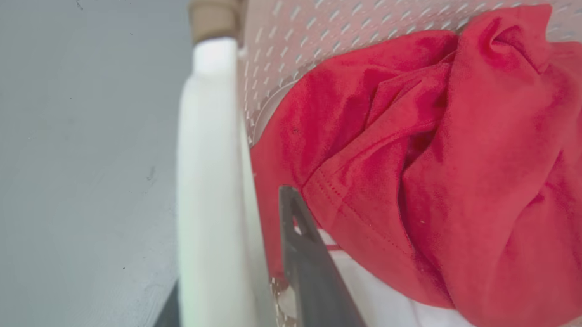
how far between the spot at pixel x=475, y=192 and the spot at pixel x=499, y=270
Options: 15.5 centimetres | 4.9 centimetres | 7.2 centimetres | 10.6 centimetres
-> 4.9 centimetres
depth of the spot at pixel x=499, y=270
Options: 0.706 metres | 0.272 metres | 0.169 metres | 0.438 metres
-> 0.169 metres
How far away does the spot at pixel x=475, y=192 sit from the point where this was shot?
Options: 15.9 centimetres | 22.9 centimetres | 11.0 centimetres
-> 15.9 centimetres
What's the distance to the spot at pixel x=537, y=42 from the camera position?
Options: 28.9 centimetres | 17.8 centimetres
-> 17.8 centimetres
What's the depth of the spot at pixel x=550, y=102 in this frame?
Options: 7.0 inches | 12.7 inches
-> 7.0 inches
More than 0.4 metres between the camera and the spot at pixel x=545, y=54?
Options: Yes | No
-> No
